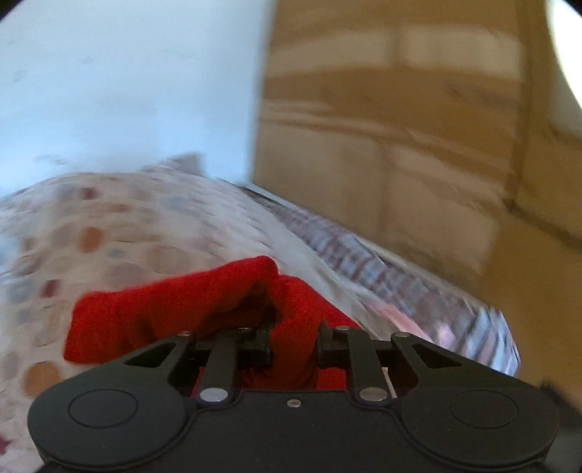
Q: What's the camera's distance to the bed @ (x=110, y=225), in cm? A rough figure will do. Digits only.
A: 46
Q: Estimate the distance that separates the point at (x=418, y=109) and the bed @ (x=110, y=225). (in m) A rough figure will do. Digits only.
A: 0.86
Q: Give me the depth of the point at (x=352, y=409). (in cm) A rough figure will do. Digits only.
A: 5
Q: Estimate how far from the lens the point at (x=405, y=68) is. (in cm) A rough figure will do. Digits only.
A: 66
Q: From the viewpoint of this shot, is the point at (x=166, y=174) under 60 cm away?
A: Nope
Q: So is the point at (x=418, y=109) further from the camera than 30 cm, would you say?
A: Yep
